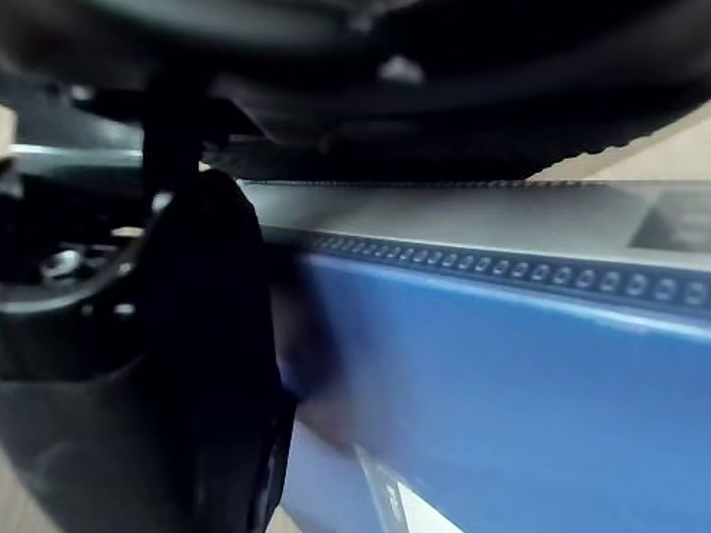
1. Estimate the real-world distance between pixel (421, 390) and pixel (46, 122). (Unit: mm) Reply in plain English.
That's roughly 66 mm.
2. Which sits further from the lens, pixel (351, 515) or pixel (484, 426)? Reply in plain English.
Looks like pixel (351, 515).
3. Distance of pixel (122, 475) from the lens? (Unit: mm) Reply in plain English.
I'd estimate 56 mm.
4. Pixel (701, 346) and pixel (421, 390): which one is nearer to the camera? Reply in plain English.
I'd say pixel (701, 346).
5. Estimate how far from the lens pixel (558, 325) is. (Unit: mm) Reply in plain English.
I'd estimate 51 mm.
6. Measure the straight-line distance from pixel (122, 475) to pixel (558, 325). (Unit: mm) Reply in plain English.
About 59 mm apart.
7. Can you tell how far pixel (46, 122) is from the camera? (Unit: mm) Reply in plain English.
Looks like 55 mm.
